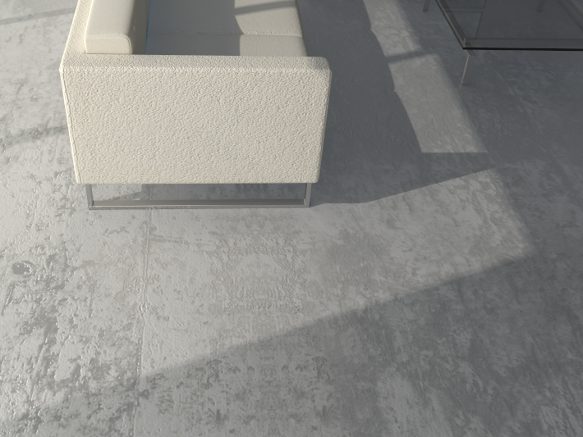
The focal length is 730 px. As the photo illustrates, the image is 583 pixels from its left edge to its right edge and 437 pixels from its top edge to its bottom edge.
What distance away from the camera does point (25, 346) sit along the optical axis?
2.05m

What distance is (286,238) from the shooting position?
8.10 feet

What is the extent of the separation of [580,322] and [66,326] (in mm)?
1558

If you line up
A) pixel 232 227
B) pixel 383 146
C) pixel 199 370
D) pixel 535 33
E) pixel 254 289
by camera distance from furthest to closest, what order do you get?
pixel 535 33, pixel 383 146, pixel 232 227, pixel 254 289, pixel 199 370

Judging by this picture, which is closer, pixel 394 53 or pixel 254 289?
pixel 254 289

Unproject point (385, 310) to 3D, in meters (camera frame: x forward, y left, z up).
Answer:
(2.26, -0.29, -0.28)

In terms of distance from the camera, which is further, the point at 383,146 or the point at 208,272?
the point at 383,146

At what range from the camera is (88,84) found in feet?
6.95

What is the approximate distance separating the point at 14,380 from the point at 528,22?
272cm

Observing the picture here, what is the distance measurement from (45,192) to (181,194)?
0.48 meters

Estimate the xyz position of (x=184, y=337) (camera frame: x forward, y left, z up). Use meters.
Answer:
(2.12, 0.31, -0.35)

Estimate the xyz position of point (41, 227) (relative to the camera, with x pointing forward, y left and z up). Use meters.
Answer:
(2.42, 0.84, -0.03)

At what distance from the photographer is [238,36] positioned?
2735 millimetres

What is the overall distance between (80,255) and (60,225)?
165 mm

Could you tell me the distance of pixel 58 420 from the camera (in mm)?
1888

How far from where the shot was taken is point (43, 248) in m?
2.35

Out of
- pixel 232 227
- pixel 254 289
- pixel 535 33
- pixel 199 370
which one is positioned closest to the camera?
pixel 199 370

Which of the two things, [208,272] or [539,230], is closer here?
[208,272]

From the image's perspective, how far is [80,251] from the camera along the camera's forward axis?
7.71 feet

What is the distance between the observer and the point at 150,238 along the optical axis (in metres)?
2.42

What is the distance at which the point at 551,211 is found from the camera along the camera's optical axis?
268cm

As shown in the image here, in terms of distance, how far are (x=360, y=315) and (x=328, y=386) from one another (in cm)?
29

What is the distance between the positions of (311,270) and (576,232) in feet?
3.21
